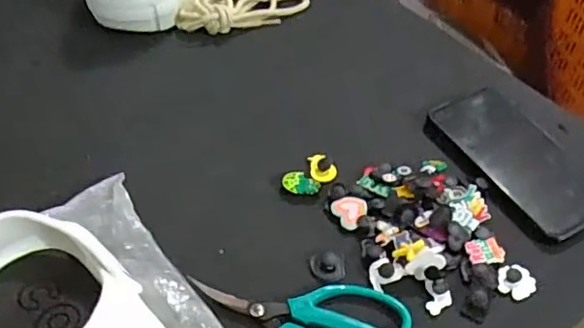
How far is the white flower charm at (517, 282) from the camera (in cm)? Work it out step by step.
Edges: (497, 286), (537, 286)
Actual size ≈ 2.9 cm
Apparent size = 537 − 497 = 40 px
Focal length ≈ 580 px
Depth = focal length × actual size ÷ apparent size = 580 × 2.9 ÷ 40 = 42.0 cm
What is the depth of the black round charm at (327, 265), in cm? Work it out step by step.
Edges: (309, 267), (344, 267)
Actual size ≈ 2.7 cm
Apparent size = 344 − 309 = 35 px
Depth = focal length × actual size ÷ apparent size = 580 × 2.7 ÷ 35 = 44.7 cm
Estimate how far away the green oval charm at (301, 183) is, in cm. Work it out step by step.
Edges: (281, 183), (320, 183)
Actual size ≈ 3.2 cm
Apparent size = 320 − 281 = 39 px
Depth = focal length × actual size ÷ apparent size = 580 × 3.2 ÷ 39 = 47.6 cm
